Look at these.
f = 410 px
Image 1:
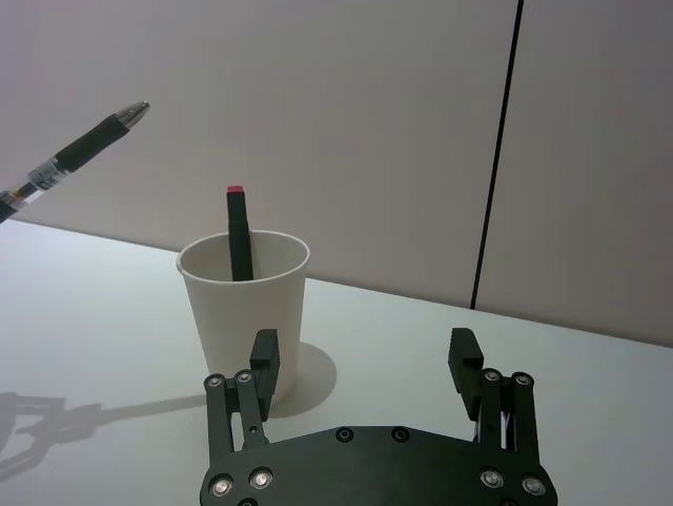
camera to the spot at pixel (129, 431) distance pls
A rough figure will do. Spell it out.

Twenty-eight centimetres

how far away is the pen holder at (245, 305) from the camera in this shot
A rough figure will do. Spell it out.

Twenty-five centimetres

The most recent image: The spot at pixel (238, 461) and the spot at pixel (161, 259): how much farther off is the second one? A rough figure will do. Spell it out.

Forty-three centimetres

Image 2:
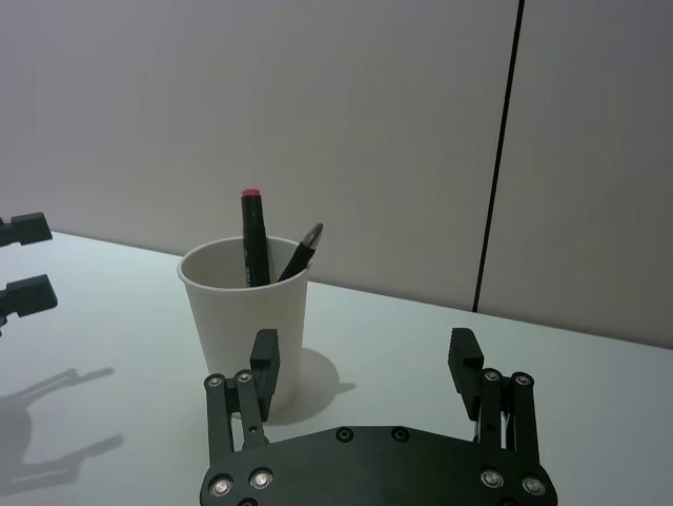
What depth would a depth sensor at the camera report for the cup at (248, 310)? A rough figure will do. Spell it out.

Twenty-five centimetres

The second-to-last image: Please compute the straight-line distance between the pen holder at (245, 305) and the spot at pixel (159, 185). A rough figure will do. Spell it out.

Thirty-six centimetres

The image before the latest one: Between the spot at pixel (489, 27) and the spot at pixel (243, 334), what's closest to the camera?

The spot at pixel (243, 334)

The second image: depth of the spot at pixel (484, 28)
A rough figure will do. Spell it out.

Thirty-four centimetres

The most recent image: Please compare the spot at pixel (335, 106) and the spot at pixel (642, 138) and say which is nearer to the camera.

The spot at pixel (642, 138)

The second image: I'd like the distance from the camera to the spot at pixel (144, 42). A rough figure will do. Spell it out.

Forty-six centimetres

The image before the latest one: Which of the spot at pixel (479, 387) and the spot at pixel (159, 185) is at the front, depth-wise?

The spot at pixel (479, 387)

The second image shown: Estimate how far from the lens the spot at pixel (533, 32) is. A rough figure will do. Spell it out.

Thirty-three centimetres

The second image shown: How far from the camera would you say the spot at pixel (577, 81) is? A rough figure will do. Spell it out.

Thirty-three centimetres

